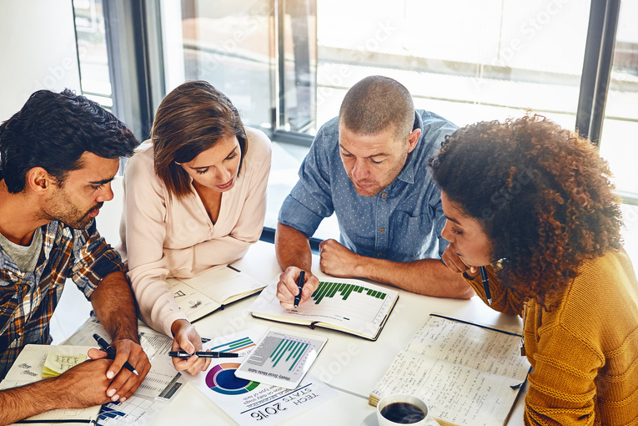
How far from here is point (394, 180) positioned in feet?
6.75

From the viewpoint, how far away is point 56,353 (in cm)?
152

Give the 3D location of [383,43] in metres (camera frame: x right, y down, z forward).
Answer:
(0.31, -0.82, 3.11)

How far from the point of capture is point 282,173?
12.3ft

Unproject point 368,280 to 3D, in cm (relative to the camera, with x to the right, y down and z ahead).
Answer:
(15, 20, 195)

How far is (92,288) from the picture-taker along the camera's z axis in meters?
1.81

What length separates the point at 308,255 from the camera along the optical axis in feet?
6.82

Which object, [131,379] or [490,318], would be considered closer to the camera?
[131,379]

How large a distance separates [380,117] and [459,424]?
34.6 inches

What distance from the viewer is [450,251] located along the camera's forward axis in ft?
5.25

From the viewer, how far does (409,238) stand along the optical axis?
84.4 inches

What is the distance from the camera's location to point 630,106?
2798 millimetres

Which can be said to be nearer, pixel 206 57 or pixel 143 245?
pixel 143 245

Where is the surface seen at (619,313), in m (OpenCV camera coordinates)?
(0.58, 0.20, 1.28)

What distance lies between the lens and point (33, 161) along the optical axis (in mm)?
1505

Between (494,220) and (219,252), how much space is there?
0.98 m

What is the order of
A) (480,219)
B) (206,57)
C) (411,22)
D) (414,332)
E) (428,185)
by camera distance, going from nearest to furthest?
(480,219)
(414,332)
(428,185)
(411,22)
(206,57)

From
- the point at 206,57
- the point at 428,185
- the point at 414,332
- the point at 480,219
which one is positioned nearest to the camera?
the point at 480,219

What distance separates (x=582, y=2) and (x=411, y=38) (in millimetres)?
752

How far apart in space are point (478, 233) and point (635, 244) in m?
2.07

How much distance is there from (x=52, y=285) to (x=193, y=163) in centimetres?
52

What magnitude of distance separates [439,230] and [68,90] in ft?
3.81

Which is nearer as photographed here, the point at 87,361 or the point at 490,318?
the point at 87,361
